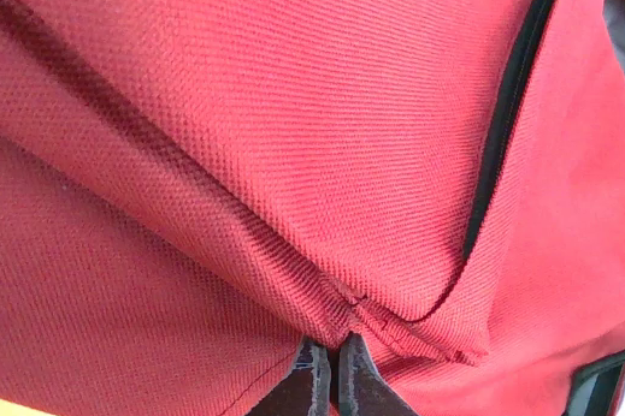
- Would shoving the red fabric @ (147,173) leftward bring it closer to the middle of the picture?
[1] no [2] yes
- 1
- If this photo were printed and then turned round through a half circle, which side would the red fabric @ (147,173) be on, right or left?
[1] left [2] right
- 2
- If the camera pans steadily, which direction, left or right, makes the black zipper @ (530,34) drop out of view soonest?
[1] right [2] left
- 2
